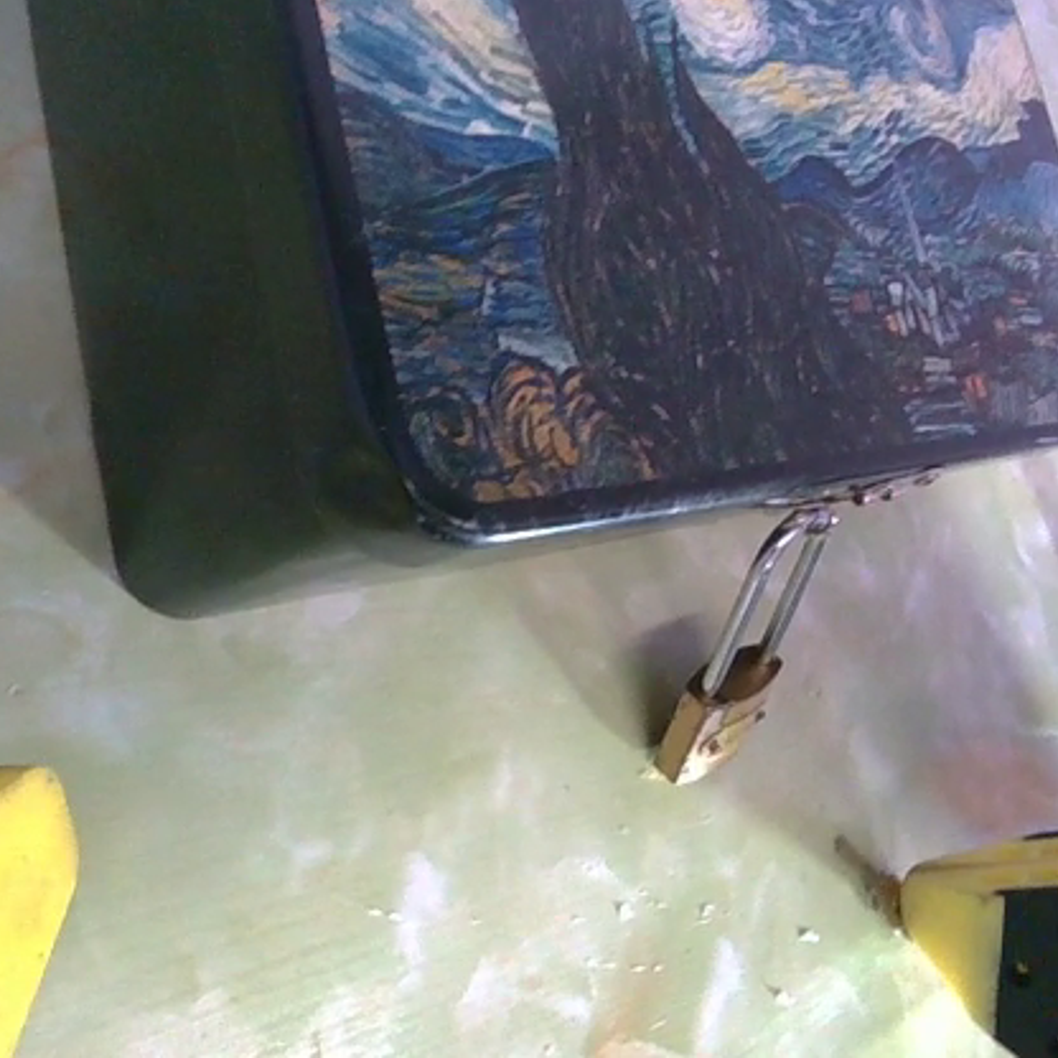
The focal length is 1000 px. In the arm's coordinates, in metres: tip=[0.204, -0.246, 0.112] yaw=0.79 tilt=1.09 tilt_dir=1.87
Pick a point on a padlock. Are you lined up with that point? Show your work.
Padlock: at (721, 715)
Going straight down, the gripper lands at: (166, 794)
Offset right in the image ~ 0.112 m
Offset up in the image ~ 0.021 m
Image right, in the arm's axes = (cos(yaw), sin(yaw)) = (cos(0.79), sin(0.79)) = (0.704, 0.710)
Image up, in the arm's axes = (-sin(yaw), cos(yaw)) = (-0.710, 0.704)
Move = offset right * image right + offset up * image up = 0.112 * (0.704, 0.710) + 0.021 * (-0.710, 0.704) = (0.064, 0.094) m
Target = tip + move = (0.204, -0.246) + (0.064, 0.094) = (0.268, -0.152) m
Length of the move = sqrt(0.064**2 + 0.094**2) = 0.114 m
Lined up (within 0.02 m)? 0.114 >= 0.02, so no
